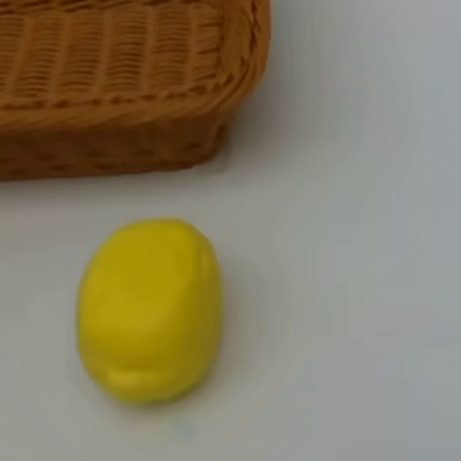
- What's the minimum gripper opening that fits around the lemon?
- 6.1 centimetres
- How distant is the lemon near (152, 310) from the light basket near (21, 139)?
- 14.6 centimetres
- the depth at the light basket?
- 51.5 centimetres
